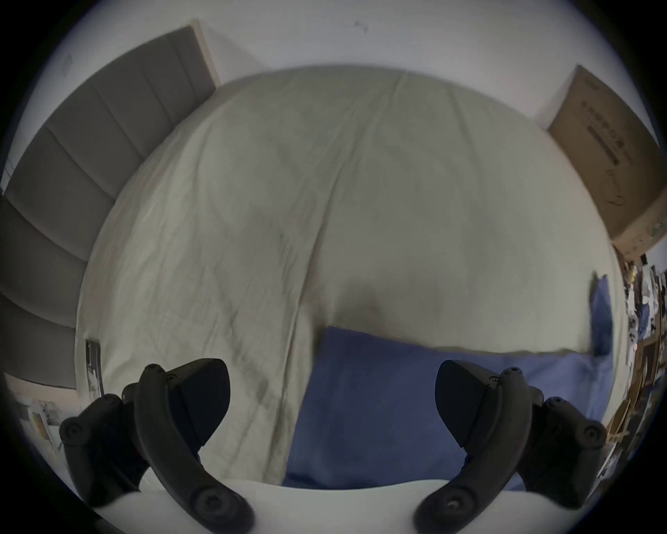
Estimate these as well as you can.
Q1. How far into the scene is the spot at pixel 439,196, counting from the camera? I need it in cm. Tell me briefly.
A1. Seen from the camera, the spot at pixel 439,196 lies at a depth of 19.6 centimeters.

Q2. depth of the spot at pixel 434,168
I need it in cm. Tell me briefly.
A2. The estimated depth of the spot at pixel 434,168 from the camera is 21.3 centimeters.

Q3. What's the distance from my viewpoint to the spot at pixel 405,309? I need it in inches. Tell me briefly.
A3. The spot at pixel 405,309 has a depth from the camera of 6.1 inches.

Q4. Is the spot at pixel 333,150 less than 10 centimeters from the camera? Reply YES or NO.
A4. NO

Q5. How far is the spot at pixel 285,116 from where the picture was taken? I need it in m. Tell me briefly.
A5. The camera sees the spot at pixel 285,116 at a depth of 0.278 meters.

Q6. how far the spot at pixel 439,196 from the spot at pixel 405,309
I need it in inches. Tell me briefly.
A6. Between the spot at pixel 439,196 and the spot at pixel 405,309, the distance is 5.4 inches.

